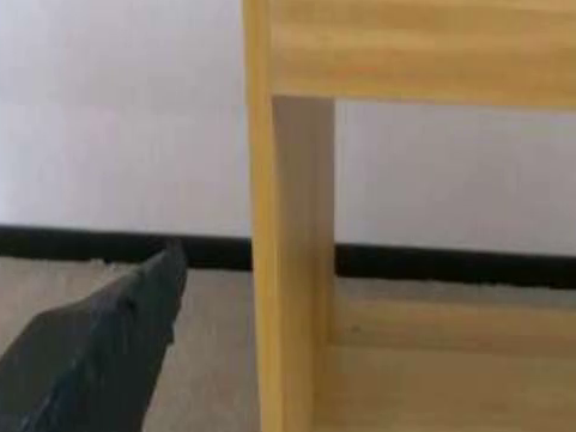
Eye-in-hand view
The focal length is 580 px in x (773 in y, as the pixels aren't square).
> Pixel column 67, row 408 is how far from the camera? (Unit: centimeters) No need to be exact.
8 centimeters or so.
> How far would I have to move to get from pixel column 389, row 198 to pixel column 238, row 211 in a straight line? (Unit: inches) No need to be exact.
Best guess: 11 inches.
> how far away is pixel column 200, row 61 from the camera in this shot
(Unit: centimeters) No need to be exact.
102 centimeters, roughly.
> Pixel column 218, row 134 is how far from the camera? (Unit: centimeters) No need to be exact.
It's roughly 105 centimeters from the lens.
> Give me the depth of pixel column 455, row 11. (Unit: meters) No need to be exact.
Around 0.33 meters.
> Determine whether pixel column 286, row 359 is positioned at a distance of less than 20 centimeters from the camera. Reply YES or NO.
NO
